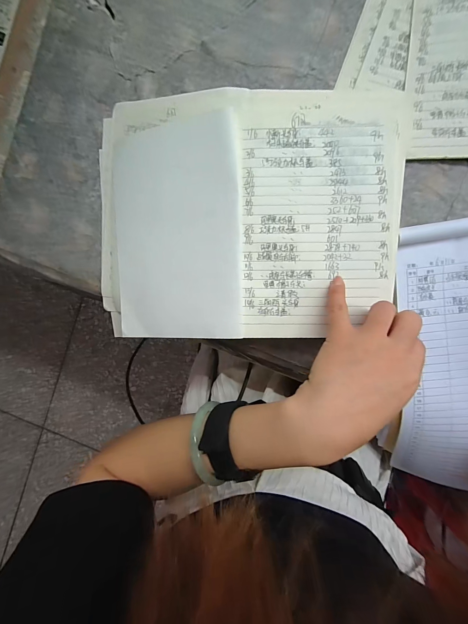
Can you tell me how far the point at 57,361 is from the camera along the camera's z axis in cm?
116.2

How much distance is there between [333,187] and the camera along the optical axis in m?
0.238

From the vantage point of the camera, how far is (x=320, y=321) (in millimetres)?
241

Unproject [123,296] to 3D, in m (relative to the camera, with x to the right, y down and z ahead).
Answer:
(-0.113, -0.016, 0.281)

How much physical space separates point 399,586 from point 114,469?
27.5 centimetres

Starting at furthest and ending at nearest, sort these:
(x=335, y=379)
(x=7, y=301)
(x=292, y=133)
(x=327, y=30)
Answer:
(x=7, y=301)
(x=327, y=30)
(x=292, y=133)
(x=335, y=379)

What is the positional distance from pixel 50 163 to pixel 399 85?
352 millimetres

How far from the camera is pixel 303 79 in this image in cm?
26.3

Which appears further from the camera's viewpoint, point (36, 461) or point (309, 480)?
point (36, 461)

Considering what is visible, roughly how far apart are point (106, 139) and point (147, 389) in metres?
1.019

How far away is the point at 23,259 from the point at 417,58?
17.29 inches

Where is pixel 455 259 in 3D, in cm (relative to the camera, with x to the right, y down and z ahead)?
(20.9, -4.9, 25.7)

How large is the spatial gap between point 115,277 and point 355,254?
236 mm

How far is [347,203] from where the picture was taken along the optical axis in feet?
0.782

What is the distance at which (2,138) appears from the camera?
0.949ft

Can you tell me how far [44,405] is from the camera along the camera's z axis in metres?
1.207

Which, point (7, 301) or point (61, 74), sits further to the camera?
point (7, 301)

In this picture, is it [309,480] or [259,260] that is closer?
[259,260]

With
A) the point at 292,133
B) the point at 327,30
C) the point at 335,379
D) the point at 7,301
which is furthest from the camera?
the point at 7,301

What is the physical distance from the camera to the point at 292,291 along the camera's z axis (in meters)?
0.246

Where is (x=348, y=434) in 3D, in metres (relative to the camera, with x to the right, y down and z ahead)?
(0.070, 0.075, 0.168)

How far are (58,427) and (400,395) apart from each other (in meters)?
1.451

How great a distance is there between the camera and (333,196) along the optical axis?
0.239 metres
